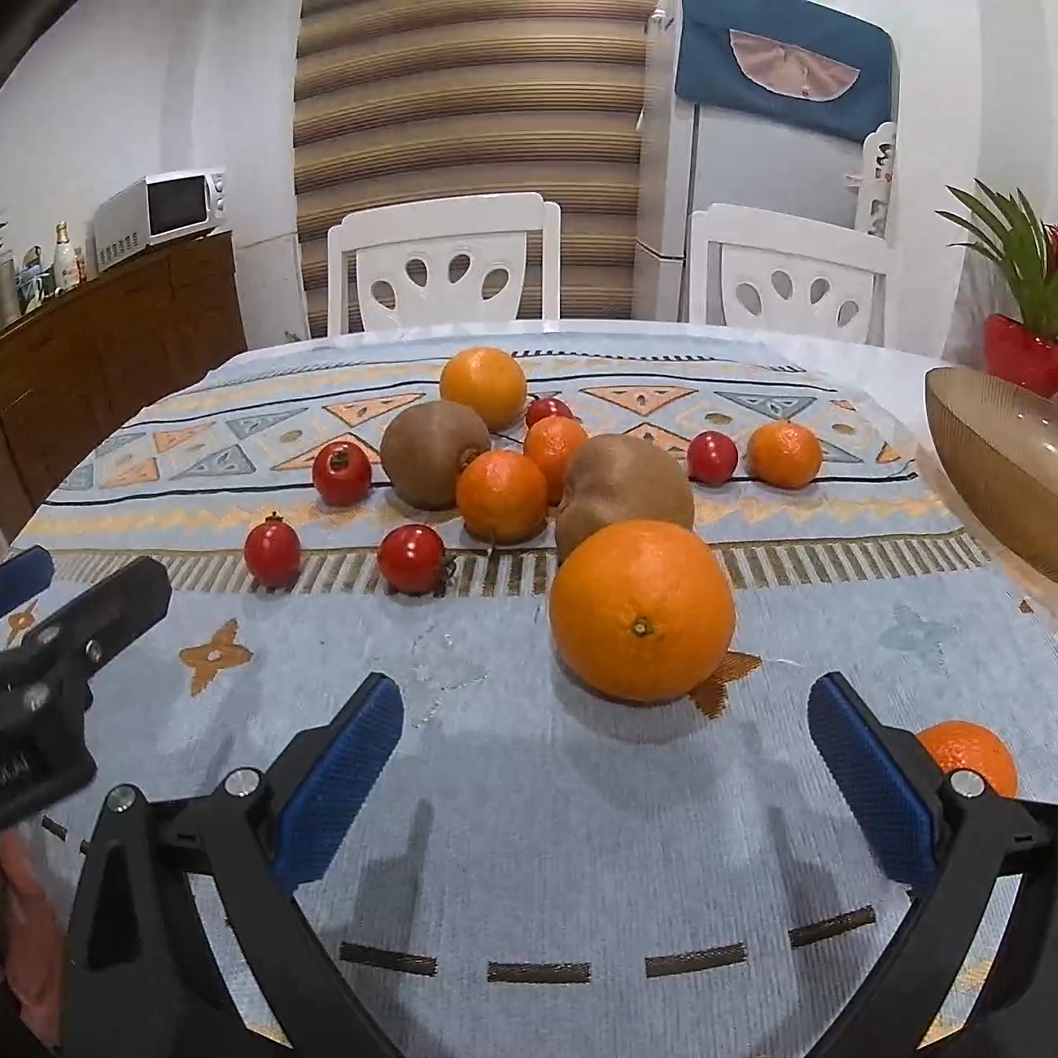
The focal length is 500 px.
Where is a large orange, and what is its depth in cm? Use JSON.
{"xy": [640, 601], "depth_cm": 13.6}
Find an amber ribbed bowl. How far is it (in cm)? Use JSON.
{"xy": [1020, 490], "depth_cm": 20.2}
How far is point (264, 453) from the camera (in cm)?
28.7
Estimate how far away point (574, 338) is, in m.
0.501
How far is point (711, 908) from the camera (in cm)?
10.7
